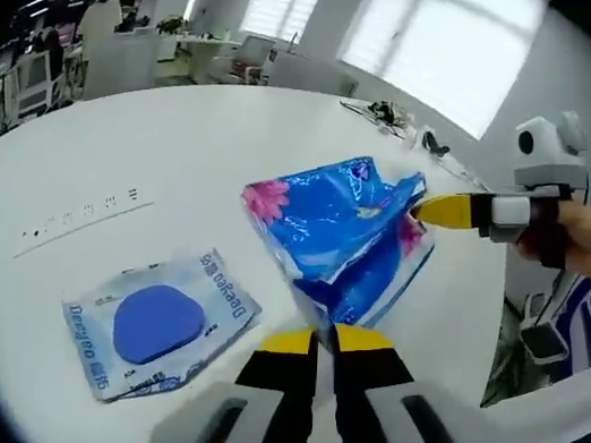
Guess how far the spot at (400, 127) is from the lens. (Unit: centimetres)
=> 119.1cm.
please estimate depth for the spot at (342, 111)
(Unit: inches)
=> 39.5in.
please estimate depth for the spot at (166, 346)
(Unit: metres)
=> 0.186m.
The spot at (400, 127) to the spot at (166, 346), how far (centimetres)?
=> 139.9cm.
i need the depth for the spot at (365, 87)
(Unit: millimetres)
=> 2015mm.
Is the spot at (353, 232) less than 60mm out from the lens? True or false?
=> False.
